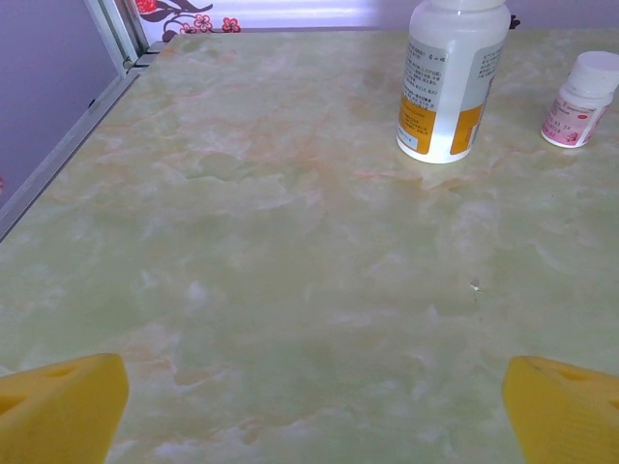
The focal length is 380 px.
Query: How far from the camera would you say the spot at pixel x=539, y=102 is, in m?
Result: ~0.279 m
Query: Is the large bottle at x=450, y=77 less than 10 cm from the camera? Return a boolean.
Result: false
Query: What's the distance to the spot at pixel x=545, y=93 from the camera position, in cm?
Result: ~28.7 cm
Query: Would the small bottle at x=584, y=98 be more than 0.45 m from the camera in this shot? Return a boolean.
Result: false
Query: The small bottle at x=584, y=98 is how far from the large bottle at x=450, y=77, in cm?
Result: ~8.9 cm
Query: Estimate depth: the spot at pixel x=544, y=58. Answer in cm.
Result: ~32.1 cm
